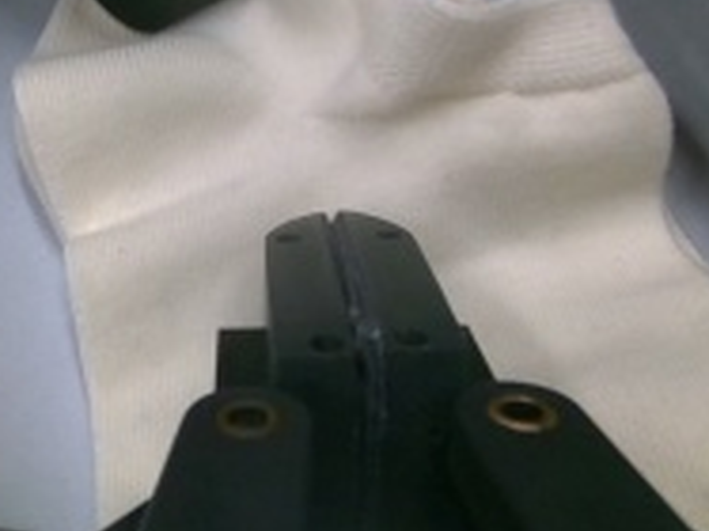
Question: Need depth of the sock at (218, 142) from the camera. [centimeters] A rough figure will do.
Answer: 11 cm

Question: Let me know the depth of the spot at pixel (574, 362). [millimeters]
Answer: 96 mm

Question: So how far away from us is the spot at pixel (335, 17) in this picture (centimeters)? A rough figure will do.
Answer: 10 cm

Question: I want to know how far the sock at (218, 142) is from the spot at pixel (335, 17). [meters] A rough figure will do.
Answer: 0.02 m

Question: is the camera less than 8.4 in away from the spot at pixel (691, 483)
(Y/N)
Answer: Y

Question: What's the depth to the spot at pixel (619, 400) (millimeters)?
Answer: 92 mm

